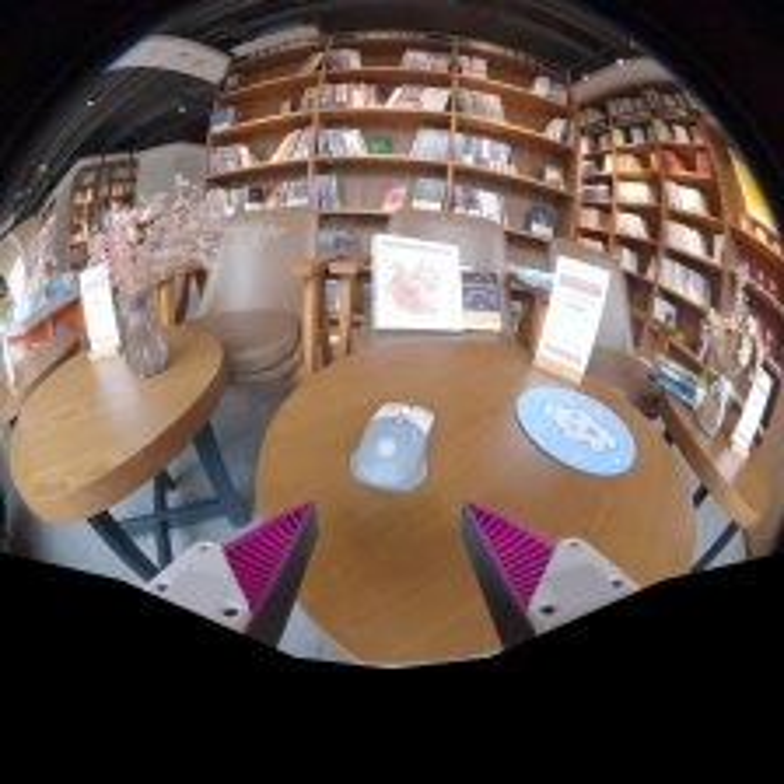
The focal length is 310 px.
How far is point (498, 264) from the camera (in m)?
1.00
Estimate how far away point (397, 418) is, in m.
0.31
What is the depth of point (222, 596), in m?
0.07
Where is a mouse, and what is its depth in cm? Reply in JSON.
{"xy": [390, 453], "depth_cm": 26.7}
